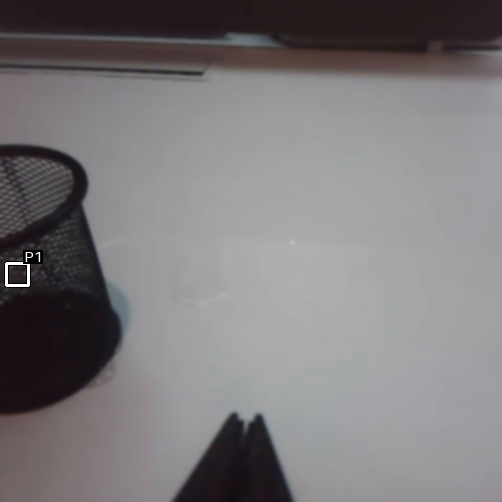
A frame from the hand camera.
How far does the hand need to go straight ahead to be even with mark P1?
10.1 centimeters
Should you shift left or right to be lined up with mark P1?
Left
